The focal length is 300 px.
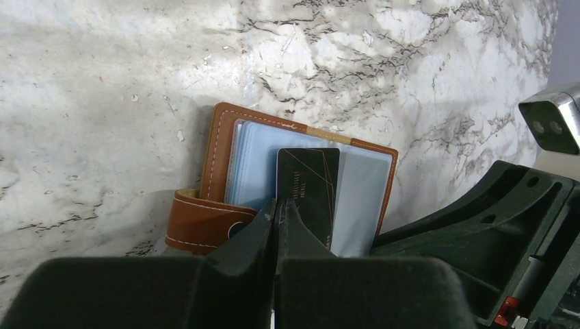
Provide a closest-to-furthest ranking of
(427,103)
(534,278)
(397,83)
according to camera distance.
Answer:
(534,278), (397,83), (427,103)

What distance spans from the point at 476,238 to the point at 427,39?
0.165m

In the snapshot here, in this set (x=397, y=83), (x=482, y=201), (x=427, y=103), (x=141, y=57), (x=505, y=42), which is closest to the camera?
(x=141, y=57)

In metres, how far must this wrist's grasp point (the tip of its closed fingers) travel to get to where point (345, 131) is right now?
0.080

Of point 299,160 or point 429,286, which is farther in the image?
point 299,160

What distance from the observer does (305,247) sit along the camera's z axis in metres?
0.085

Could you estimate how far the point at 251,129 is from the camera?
13.7 centimetres

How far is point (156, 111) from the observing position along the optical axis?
0.125m

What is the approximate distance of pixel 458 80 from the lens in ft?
0.967

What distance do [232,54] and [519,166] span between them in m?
0.207

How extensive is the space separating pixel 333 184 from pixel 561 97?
154 millimetres

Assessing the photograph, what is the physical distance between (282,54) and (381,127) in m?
0.102

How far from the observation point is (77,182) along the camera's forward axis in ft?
0.365

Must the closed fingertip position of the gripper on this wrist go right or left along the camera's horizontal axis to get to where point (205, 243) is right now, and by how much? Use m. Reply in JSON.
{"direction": "left", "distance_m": 0.029}

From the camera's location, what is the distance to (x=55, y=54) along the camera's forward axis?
0.335 feet

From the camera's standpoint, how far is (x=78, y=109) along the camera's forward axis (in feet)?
0.354

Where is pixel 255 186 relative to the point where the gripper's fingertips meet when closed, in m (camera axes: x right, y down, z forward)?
(-0.011, -0.010, -0.005)

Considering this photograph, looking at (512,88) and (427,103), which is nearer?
(427,103)

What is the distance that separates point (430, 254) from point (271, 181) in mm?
124

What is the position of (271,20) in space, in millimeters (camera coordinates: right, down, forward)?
(-11, -76, 153)

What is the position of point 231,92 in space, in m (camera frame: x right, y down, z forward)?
(-0.030, -0.037, 0.145)

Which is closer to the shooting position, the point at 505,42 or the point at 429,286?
the point at 429,286

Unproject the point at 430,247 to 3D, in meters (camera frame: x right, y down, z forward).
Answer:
(0.091, 0.052, 0.195)

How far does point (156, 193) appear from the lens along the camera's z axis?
0.130 m

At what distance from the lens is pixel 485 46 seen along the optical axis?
12.73 inches

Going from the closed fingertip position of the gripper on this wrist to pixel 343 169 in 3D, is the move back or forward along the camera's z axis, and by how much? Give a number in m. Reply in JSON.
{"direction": "forward", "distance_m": 0.034}

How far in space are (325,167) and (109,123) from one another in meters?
0.107
